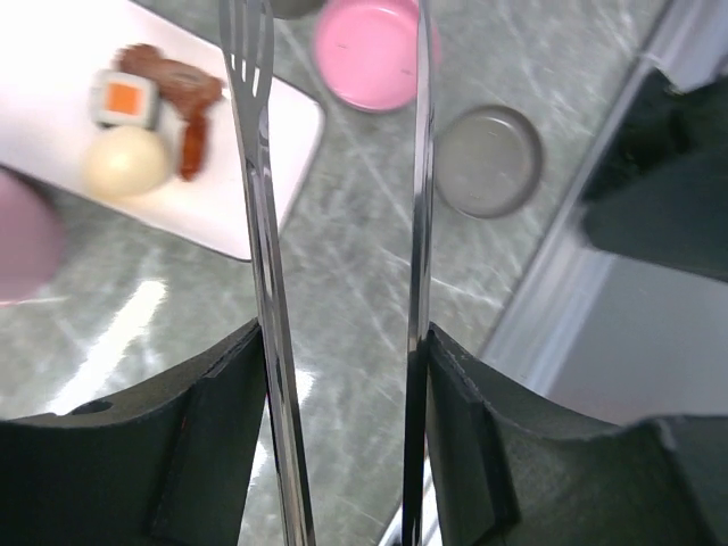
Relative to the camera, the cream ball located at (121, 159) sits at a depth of 12.3 inches.
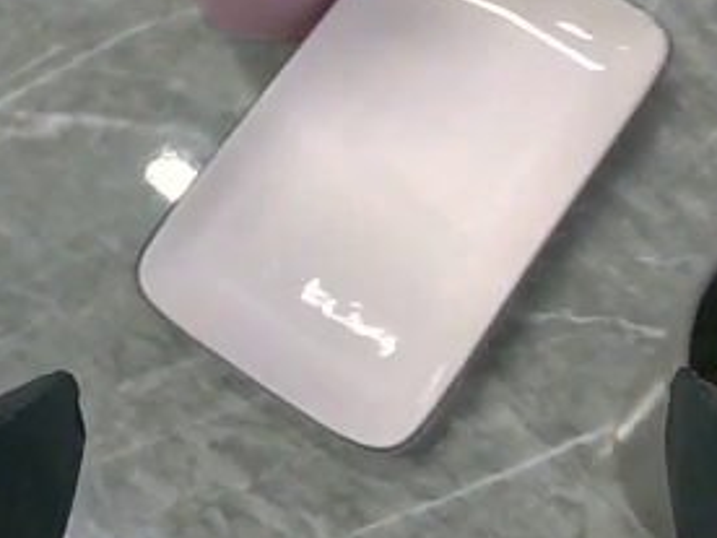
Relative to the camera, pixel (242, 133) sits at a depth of 19.1 inches.
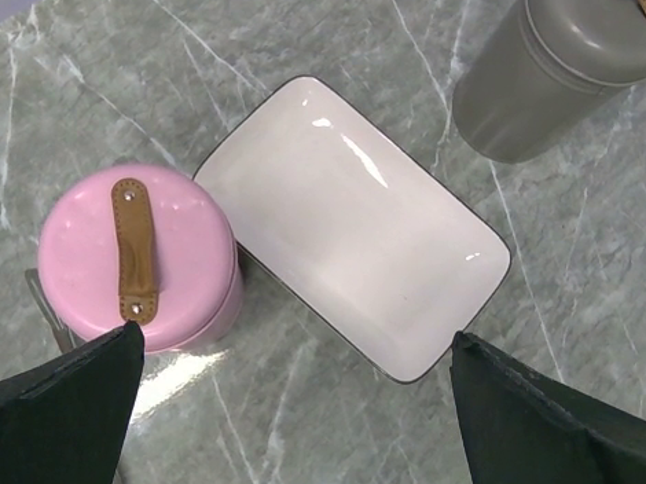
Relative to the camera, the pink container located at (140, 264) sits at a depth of 11.2 inches.
